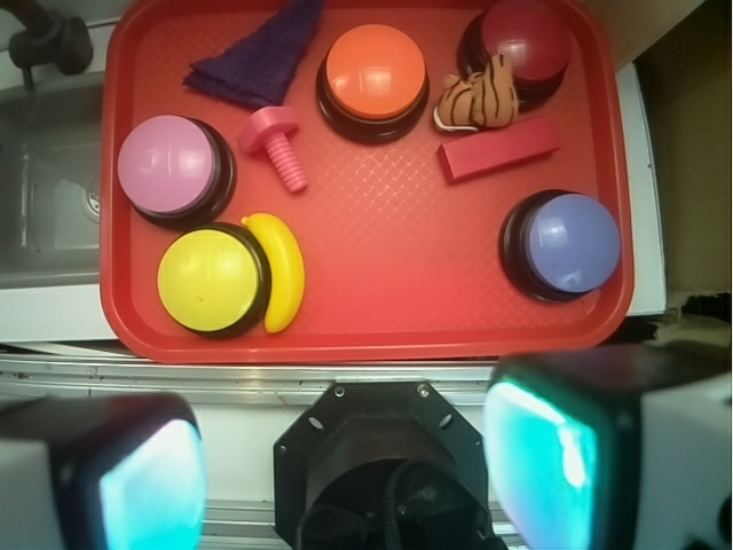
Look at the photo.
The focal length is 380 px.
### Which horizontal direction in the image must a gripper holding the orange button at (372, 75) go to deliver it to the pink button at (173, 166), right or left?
left

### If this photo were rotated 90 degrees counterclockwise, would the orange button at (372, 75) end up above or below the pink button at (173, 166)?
above

